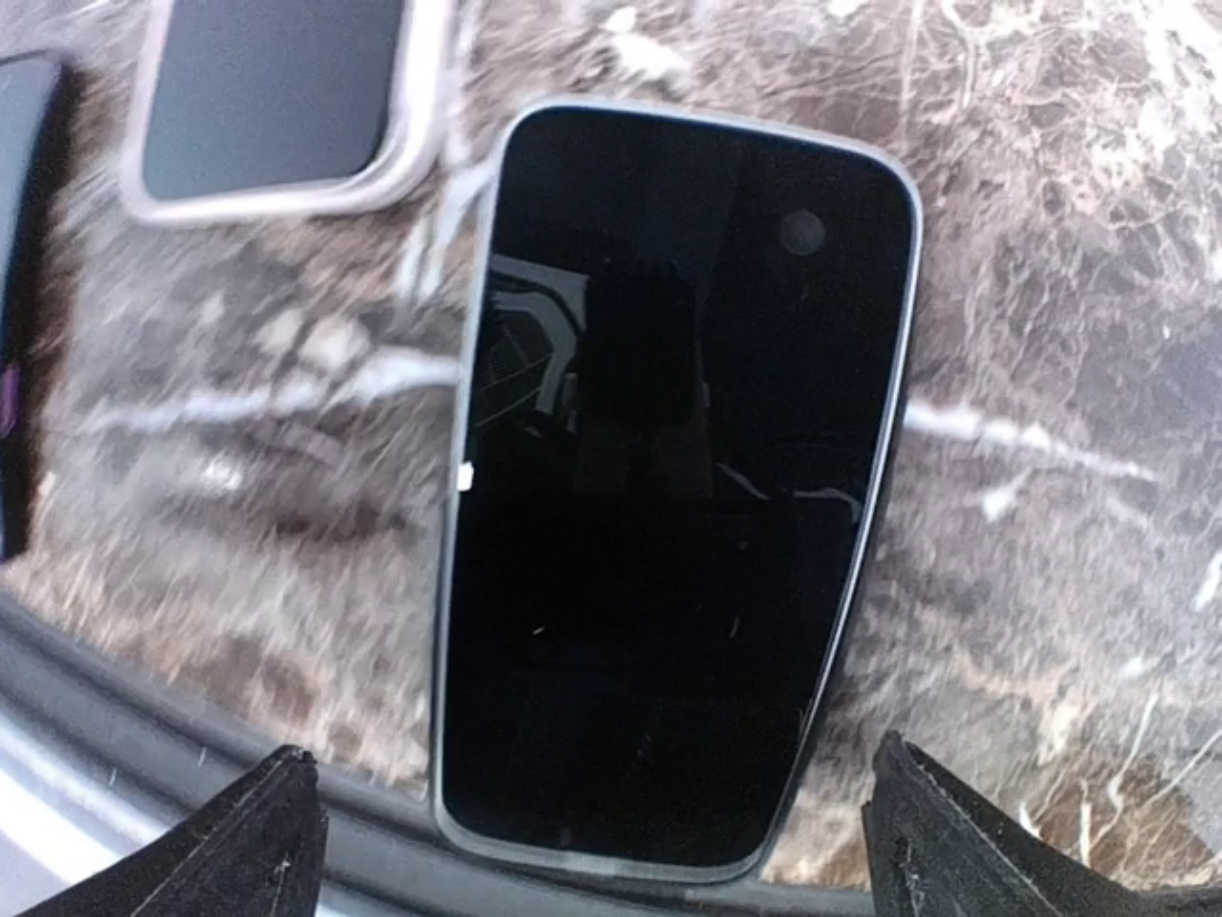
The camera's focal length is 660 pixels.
**Question:** Can you estimate how wide the phone at pixel (690, 329) actually is?
**Answer:** 7.9 cm

**Question:** Camera distance of the phone at pixel (690, 329)?
**Answer:** 11.1 cm

